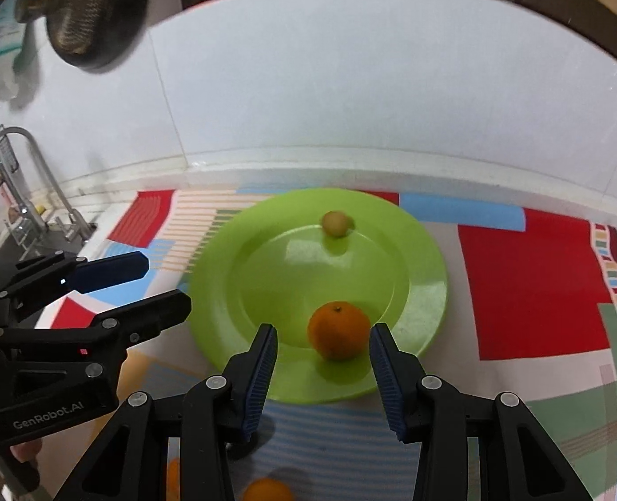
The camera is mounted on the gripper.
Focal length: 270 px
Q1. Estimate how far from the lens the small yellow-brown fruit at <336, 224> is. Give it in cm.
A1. Depth: 25.6 centimetres.

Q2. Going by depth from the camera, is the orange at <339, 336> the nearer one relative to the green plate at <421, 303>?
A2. Yep

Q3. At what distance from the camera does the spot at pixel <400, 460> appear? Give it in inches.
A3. About 5.0 inches from the camera.

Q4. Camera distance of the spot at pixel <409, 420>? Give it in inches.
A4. Its depth is about 2.3 inches.

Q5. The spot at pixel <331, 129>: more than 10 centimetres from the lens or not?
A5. Yep

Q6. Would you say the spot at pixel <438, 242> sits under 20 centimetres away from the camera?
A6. Nope

